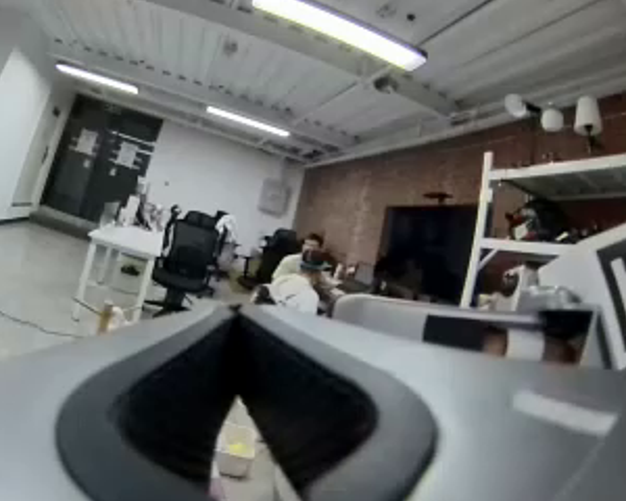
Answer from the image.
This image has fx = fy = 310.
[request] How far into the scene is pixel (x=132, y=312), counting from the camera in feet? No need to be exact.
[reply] 9 ft.
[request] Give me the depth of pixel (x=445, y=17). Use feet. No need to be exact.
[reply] 6 ft.
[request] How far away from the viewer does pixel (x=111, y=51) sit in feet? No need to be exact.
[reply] 10 ft.
